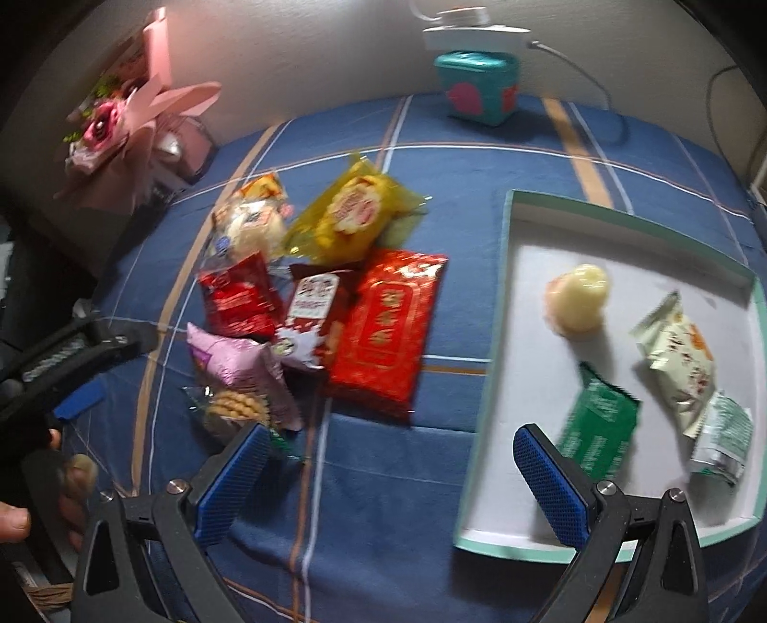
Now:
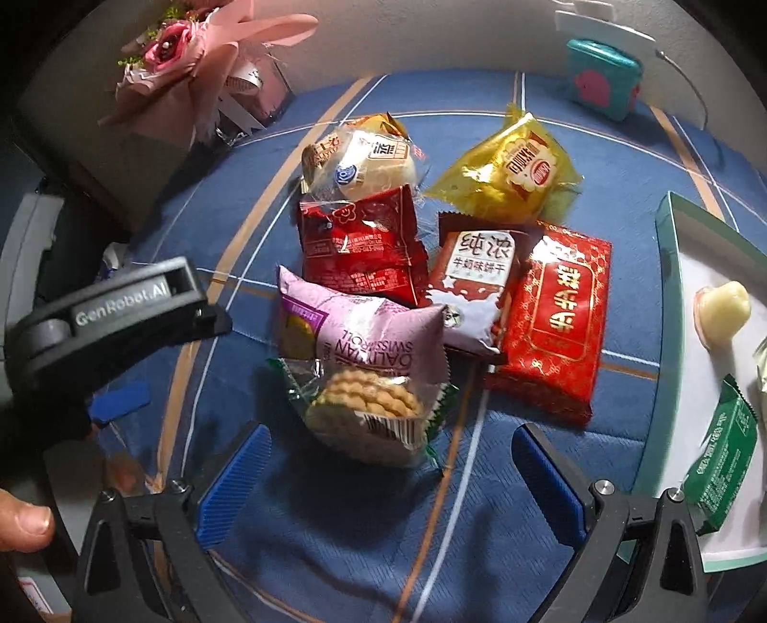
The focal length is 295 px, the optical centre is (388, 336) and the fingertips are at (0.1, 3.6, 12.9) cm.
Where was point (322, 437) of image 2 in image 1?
[218, 438]
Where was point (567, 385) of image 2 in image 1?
[383, 389]
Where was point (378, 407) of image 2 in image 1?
[235, 413]
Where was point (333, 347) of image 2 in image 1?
[214, 377]
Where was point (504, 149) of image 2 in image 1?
[333, 201]
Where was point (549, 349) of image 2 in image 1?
[369, 361]
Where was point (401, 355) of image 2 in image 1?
[248, 378]
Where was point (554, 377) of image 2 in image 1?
[371, 383]
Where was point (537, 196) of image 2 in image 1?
[363, 234]
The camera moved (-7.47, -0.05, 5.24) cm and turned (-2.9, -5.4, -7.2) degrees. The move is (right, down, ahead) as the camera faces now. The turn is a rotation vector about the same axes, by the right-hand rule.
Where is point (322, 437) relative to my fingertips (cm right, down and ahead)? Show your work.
Same point in image 1: (218, 438)
Lens distortion: too large to triangulate
Depth ≈ 12.6 cm
Right of the camera ≈ -3.0 cm
Down from the camera ≈ 4.6 cm
Offset = (right, down, depth) - fingertips = (-3.0, 4.6, 12.6) - (0.1, 3.6, 12.9) = (-3.1, 1.0, -0.3) cm
Between the fingers? maybe
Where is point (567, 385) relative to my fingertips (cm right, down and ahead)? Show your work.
Same point in image 1: (383, 389)
Lens distortion: too large to triangulate
Depth ≈ 12.0 cm
Right of the camera ≈ 8.5 cm
Down from the camera ≈ 2.3 cm
Offset = (right, down, depth) - fingertips = (8.5, 2.3, 12.0) - (0.1, 3.6, 12.9) = (8.4, -1.3, -0.9) cm
Between the fingers? no
